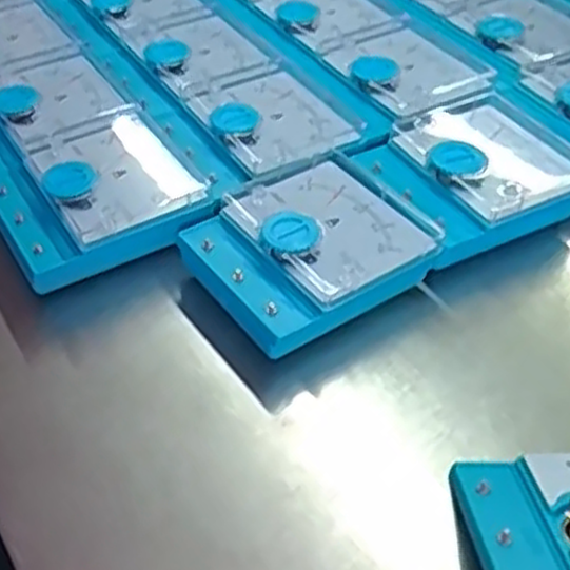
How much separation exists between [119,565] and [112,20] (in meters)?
0.43

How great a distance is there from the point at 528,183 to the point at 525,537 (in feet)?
0.71

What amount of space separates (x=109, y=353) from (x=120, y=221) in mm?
73

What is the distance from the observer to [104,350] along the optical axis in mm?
449

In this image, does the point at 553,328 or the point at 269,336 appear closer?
the point at 269,336

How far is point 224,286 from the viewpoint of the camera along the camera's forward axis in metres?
0.44

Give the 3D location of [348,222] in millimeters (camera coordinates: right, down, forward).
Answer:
(35, -35, 462)

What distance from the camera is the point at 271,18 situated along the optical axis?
62.7cm

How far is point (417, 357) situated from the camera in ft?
1.45

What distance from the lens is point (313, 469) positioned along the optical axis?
0.39 meters

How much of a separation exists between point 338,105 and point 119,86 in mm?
154

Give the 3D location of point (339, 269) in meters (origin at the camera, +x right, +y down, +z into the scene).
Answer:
(0.028, -0.008, 0.428)

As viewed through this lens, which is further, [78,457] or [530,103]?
[530,103]

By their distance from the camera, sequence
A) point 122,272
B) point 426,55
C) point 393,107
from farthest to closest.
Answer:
1. point 426,55
2. point 393,107
3. point 122,272

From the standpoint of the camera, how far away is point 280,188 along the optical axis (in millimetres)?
480

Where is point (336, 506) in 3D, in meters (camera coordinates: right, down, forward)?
(0.023, 0.100, 0.377)

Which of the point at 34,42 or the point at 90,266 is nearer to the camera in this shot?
the point at 90,266

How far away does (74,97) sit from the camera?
0.55 m

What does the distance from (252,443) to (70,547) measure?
0.323 ft

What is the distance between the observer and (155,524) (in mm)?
373

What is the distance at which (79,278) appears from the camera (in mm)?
464

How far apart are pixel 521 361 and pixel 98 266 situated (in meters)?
0.24

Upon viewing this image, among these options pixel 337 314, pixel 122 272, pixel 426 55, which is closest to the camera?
pixel 337 314
